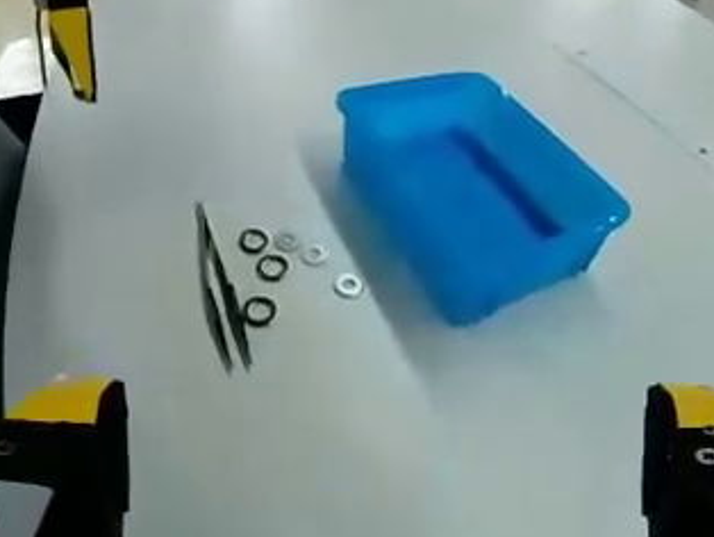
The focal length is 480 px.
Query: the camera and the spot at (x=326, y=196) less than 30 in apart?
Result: Yes
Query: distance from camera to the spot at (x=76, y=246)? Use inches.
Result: Estimated at 10.5 in.
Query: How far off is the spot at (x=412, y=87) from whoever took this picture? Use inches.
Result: Approximately 12.4 in.
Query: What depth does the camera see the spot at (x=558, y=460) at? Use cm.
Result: Around 20.7 cm.
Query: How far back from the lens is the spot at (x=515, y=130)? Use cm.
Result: About 31.5 cm.
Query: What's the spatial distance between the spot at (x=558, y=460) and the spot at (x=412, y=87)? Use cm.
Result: 25.4 cm or so.
